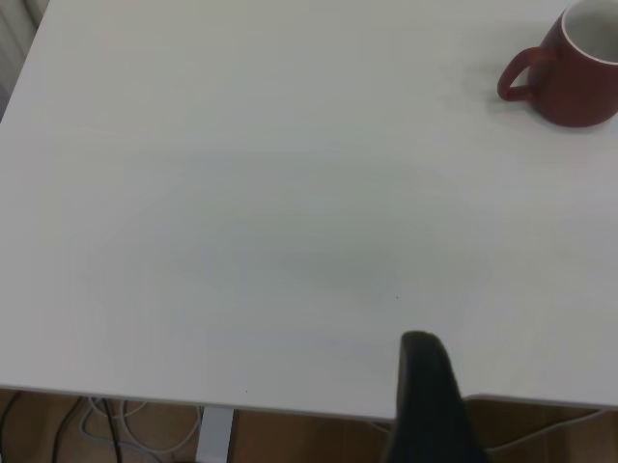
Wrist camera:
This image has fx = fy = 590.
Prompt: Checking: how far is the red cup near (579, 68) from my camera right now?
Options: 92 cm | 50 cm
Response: 50 cm

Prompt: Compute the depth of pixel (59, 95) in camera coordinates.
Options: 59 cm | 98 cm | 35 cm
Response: 59 cm

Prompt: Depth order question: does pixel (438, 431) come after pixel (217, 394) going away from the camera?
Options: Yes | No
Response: No

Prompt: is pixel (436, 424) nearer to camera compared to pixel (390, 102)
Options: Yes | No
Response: Yes

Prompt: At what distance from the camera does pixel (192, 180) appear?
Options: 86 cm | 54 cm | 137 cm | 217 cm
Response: 54 cm

